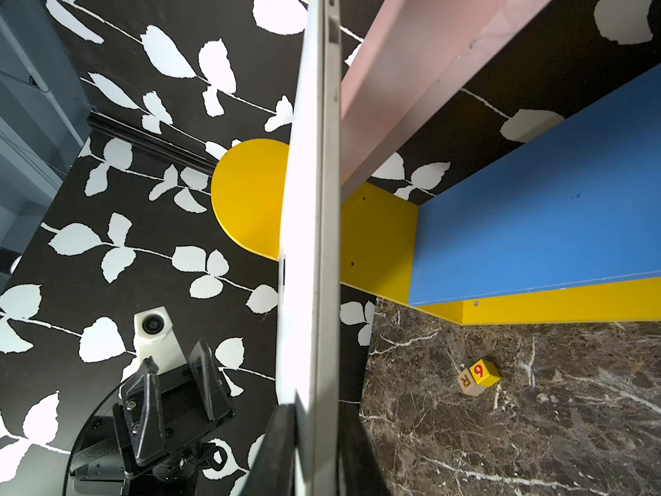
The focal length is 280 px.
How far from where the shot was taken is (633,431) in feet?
1.10

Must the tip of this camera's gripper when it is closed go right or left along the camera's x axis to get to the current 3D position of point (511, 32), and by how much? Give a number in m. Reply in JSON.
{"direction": "right", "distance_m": 0.077}

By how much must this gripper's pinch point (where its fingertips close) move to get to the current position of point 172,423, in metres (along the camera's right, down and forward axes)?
(-0.139, 0.096, 0.146)

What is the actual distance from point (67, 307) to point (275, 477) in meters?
0.84

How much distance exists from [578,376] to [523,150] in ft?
0.97

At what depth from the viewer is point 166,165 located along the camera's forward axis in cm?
78.9

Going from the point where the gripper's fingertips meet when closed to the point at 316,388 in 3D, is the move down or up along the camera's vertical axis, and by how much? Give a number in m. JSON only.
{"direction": "up", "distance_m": 0.018}

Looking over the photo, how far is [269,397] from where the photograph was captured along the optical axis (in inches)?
29.73

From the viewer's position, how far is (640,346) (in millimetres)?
354

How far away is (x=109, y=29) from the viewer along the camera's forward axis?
1.635 feet

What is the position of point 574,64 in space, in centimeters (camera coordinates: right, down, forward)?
(33.5, -23.6, 41.6)

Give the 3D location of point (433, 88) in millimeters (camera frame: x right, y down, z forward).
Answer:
(50, -73, 143)

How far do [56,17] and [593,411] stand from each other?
3.421 feet

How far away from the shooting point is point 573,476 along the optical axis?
0.36 m

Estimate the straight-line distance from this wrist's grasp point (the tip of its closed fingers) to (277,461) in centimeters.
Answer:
3.1

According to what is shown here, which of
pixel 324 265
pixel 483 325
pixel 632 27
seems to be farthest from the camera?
pixel 483 325

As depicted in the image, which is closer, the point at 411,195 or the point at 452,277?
the point at 452,277

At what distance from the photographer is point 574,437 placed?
1.237 feet

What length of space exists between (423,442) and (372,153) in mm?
600

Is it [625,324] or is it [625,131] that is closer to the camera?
[625,131]

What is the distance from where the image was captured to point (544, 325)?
1.483 ft

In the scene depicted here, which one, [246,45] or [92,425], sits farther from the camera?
[246,45]

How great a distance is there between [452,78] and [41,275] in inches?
35.35

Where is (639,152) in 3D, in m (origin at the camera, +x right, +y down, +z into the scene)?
(0.299, -0.086, 0.294)

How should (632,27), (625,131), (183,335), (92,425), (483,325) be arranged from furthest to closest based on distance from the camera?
1. (183,335)
2. (483,325)
3. (632,27)
4. (625,131)
5. (92,425)

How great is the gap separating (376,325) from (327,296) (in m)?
0.82

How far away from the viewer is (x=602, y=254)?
0.962ft
